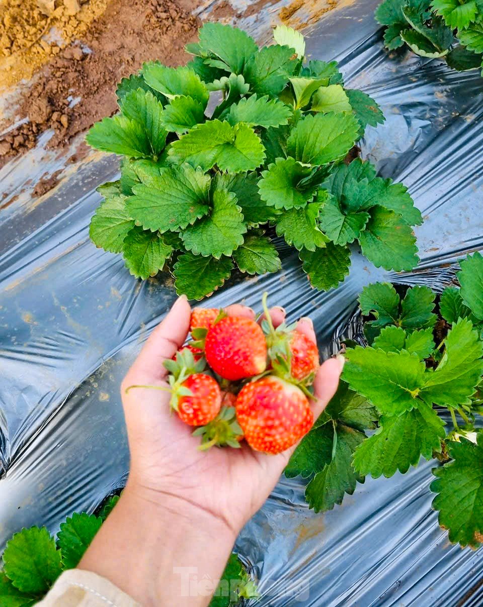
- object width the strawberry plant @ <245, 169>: 0.292m
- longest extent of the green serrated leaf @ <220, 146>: 0.077m
